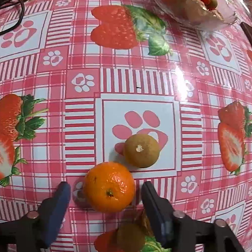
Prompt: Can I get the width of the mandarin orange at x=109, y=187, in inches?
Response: About 1.4 in, judging by the image.

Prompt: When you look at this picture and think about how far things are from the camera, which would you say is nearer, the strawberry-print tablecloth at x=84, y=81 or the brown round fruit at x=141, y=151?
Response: The brown round fruit is the nearer one.

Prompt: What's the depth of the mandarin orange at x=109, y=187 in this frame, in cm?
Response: Around 9.7 cm.

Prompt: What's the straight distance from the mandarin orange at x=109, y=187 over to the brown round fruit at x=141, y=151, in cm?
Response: Roughly 3.3 cm.

